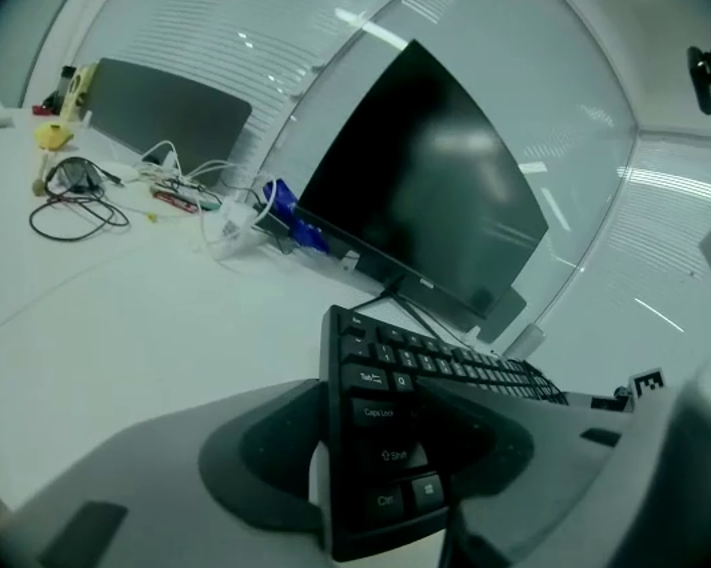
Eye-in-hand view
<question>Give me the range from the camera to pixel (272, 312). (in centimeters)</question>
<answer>The camera is 25.9 centimeters from pixel (272, 312).</answer>
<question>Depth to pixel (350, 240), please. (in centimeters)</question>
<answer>It's roughly 33.2 centimeters from the lens.</answer>
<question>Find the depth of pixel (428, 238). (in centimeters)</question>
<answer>That's 36.9 centimeters.</answer>
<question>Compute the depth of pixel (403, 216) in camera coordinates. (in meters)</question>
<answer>Estimated at 0.337 meters.</answer>
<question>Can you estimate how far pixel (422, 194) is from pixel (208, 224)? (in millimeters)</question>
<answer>About 356 millimeters.</answer>
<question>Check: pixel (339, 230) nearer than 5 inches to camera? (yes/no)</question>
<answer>No.</answer>
